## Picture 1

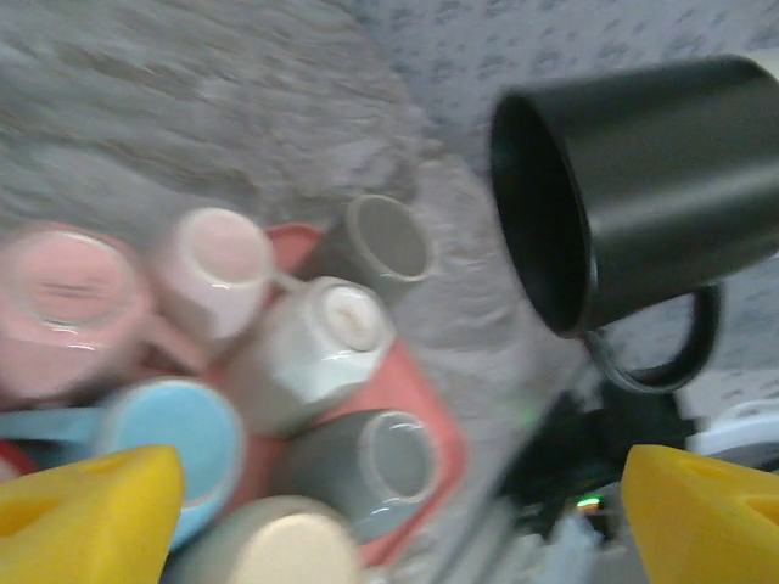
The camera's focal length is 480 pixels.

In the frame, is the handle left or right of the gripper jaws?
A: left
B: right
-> A: left
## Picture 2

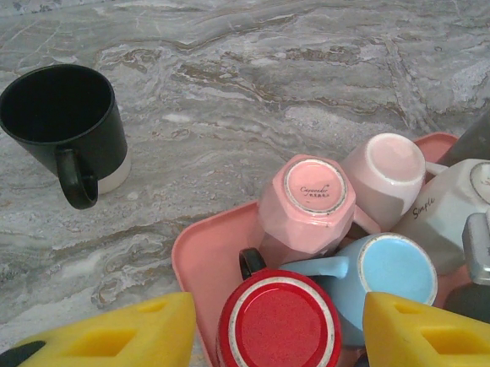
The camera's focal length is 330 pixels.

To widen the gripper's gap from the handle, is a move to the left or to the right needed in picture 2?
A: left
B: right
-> B: right
